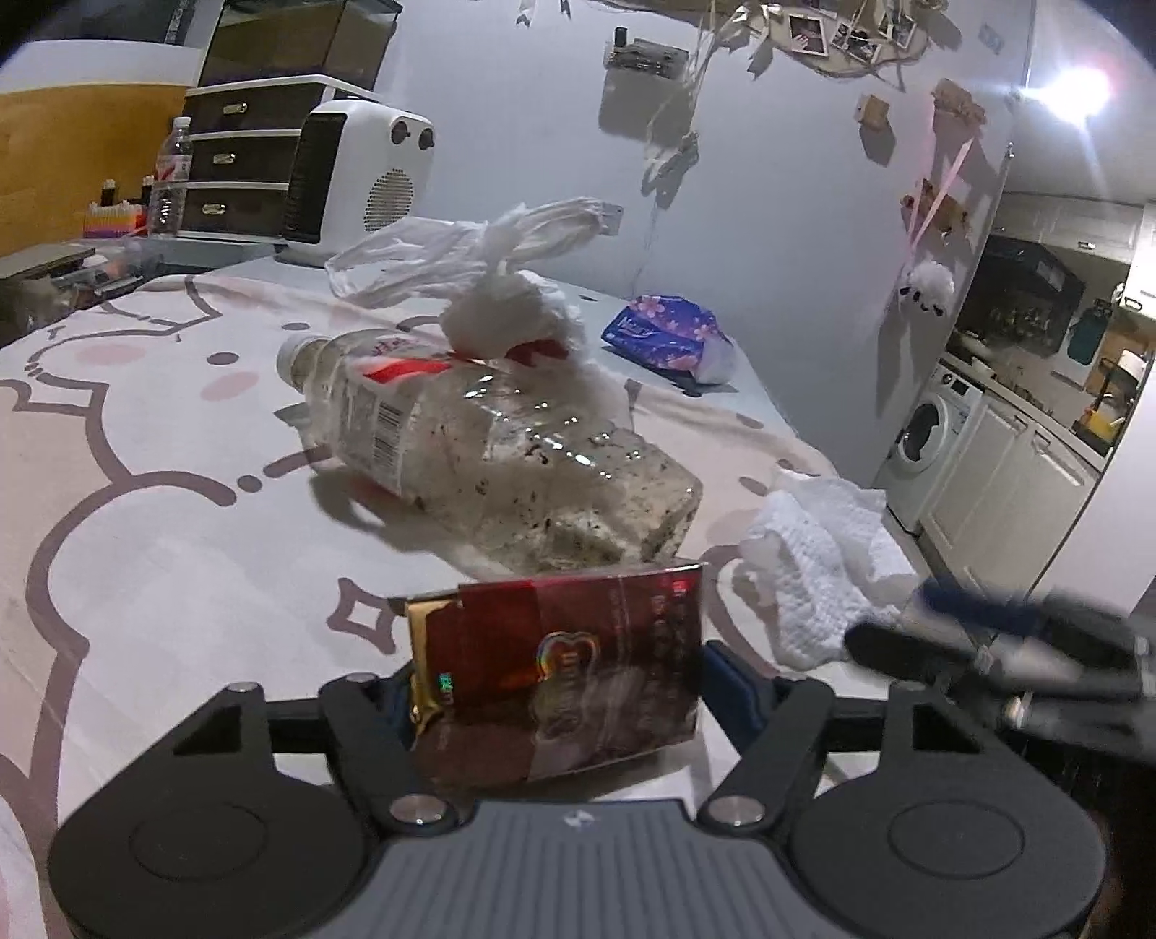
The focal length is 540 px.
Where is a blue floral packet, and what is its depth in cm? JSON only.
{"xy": [668, 334], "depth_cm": 51.3}
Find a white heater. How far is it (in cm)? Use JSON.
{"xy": [363, 157], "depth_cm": 52.9}
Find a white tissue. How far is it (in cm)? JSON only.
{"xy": [824, 559], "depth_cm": 23.8}
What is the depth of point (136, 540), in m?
0.161
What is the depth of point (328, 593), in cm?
17.6
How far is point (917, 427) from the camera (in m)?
2.438
